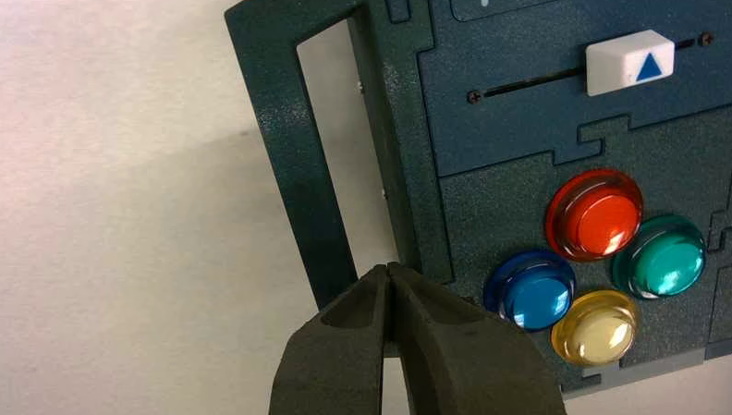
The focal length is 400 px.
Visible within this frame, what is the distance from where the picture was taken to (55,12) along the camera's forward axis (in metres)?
0.17

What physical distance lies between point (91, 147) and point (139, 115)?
29 millimetres

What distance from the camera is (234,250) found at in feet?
0.71

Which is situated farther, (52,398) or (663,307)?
(52,398)

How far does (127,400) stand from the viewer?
24.3 cm

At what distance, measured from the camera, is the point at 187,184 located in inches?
7.89

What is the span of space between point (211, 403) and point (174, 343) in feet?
0.17

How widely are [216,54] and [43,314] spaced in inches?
6.82

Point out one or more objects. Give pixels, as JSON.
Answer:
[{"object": "dark end handle", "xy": [294, 143]}]

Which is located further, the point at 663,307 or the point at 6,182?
the point at 6,182

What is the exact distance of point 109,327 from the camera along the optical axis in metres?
0.22

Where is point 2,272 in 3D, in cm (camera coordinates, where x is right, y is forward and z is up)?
(-19.1, 20.5, -3.4)

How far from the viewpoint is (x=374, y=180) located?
0.21m

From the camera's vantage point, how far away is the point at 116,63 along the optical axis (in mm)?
178

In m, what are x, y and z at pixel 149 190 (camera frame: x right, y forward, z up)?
(-0.109, 0.199, 0.008)

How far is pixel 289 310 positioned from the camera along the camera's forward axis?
23.2 centimetres

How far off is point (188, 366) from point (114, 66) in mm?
172
